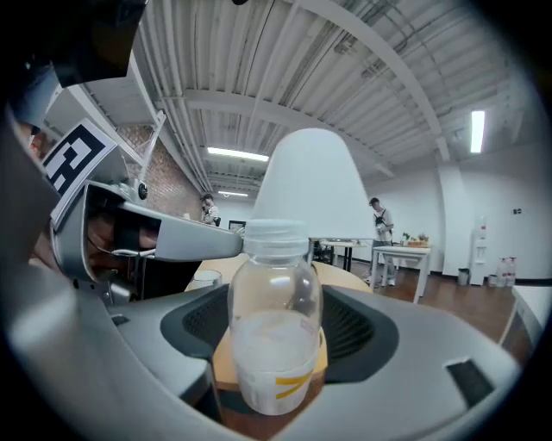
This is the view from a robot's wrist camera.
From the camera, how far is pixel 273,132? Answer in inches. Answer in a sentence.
The depth of pixel 273,132 is 94.0in.
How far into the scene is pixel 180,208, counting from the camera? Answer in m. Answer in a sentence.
The depth of pixel 180,208 is 3.094m.
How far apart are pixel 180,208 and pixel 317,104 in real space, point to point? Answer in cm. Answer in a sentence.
A string stretched from pixel 180,208 to pixel 317,104 would measure 389.7cm.
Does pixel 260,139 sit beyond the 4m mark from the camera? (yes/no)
No.
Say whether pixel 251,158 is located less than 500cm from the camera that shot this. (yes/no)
Yes.
